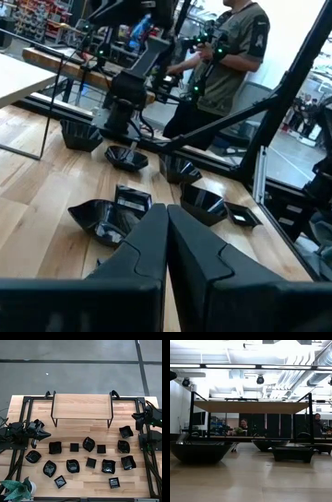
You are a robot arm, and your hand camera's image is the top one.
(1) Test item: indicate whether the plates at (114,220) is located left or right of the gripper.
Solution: Left.
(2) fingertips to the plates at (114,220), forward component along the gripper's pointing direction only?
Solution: 24.9 cm.
